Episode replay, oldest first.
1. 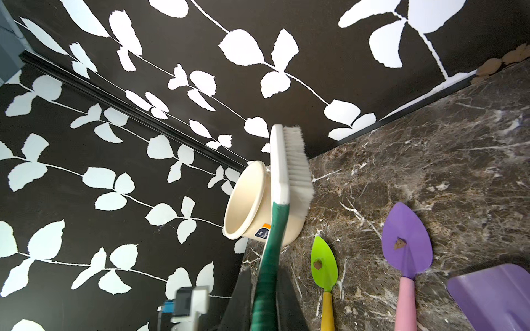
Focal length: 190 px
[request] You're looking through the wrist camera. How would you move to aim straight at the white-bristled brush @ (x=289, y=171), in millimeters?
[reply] right: 18, then up: 29
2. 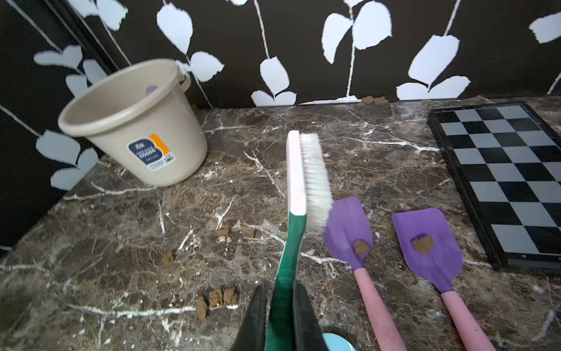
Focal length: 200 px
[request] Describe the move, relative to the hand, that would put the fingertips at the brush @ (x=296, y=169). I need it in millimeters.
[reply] right: 12, then up: 32, then forward: 65
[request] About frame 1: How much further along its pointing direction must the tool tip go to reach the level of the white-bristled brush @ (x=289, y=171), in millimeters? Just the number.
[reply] 52
